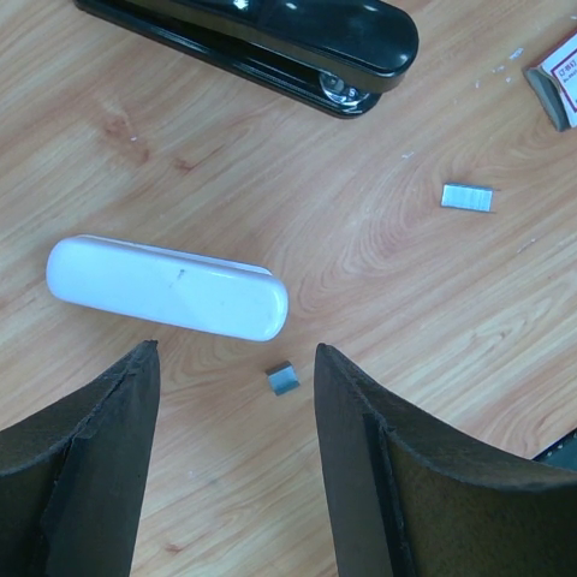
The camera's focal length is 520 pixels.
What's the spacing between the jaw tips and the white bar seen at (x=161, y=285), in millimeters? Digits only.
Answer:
78
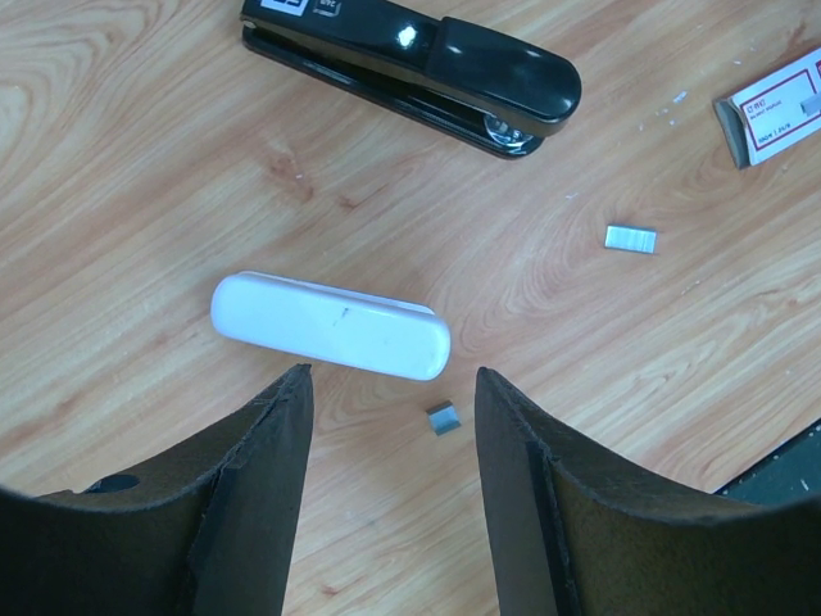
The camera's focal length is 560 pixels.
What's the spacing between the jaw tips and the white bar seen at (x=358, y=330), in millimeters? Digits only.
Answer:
87
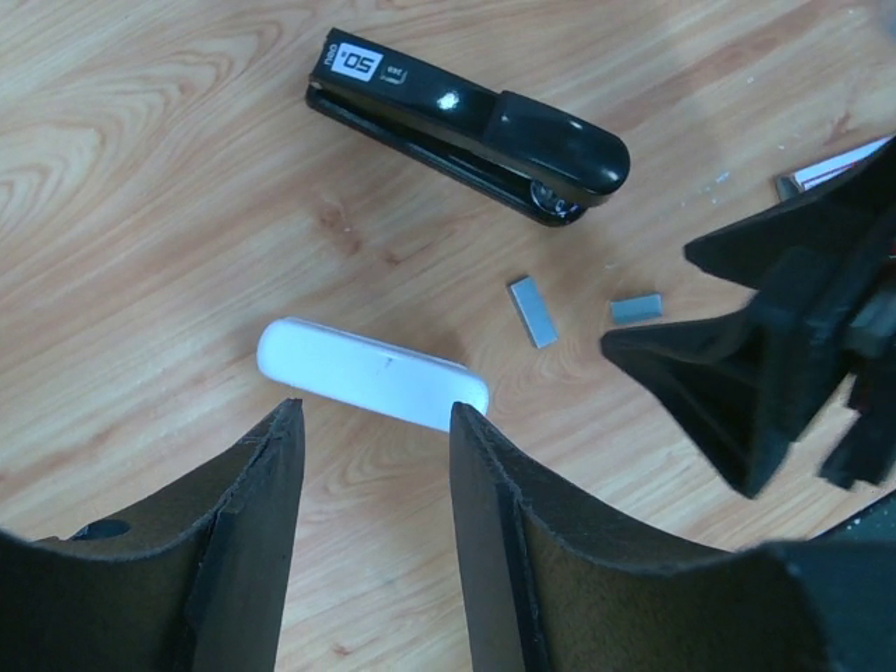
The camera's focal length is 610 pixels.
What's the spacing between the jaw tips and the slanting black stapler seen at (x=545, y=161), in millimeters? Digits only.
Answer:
156
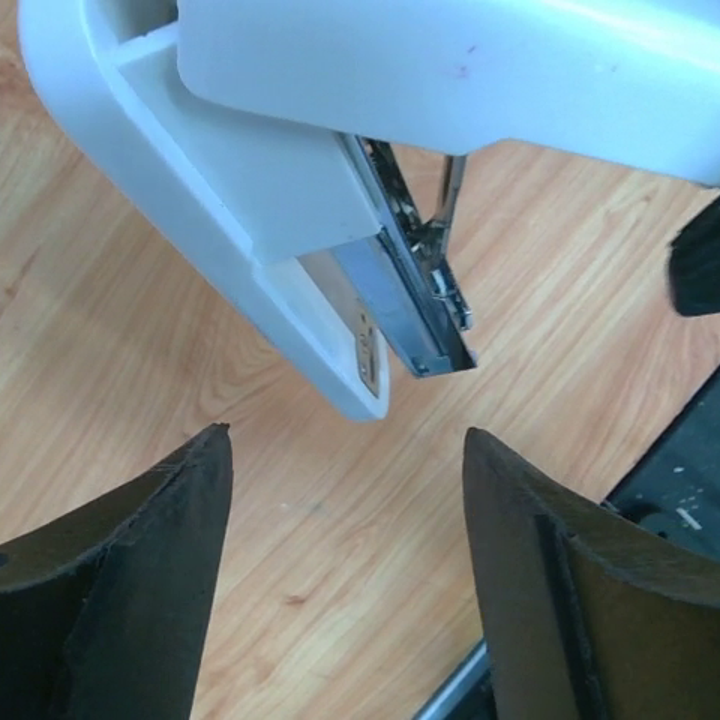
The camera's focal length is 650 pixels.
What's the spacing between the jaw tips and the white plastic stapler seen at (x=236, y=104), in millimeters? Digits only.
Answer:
94
